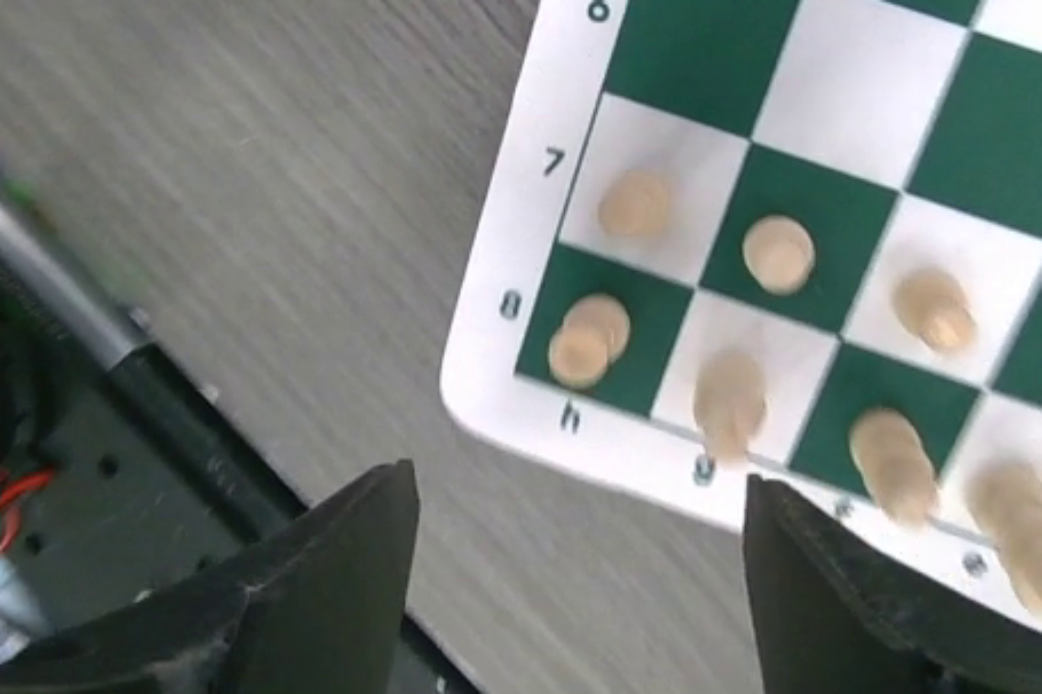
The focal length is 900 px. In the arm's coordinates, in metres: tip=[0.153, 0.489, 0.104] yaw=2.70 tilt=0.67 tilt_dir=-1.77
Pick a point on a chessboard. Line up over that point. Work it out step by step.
Chessboard: pixel (905, 193)
Spot straight below the gripper: (643, 385)
Gap right in the image ~ 0.060 m
Gap up in the image ~ 0.048 m
Image right, in the arm's axes = (cos(yaw), sin(yaw)) = (cos(2.70), sin(2.70)) = (-0.904, 0.427)
Image up, in the arm's axes = (-sin(yaw), cos(yaw)) = (-0.427, -0.904)
Move = gap right * image right + gap up * image up = 0.060 * (-0.904, 0.427) + 0.048 * (-0.427, -0.904) = (-0.075, -0.018) m
Target = tip + move = (0.153, 0.489) + (-0.075, -0.018) = (0.078, 0.471) m
Length of the move = sqrt((-0.075)**2 + (-0.018)**2) = 0.077 m
Lined up to begin with (within 0.02 m)? 0.077 >= 0.02, so no
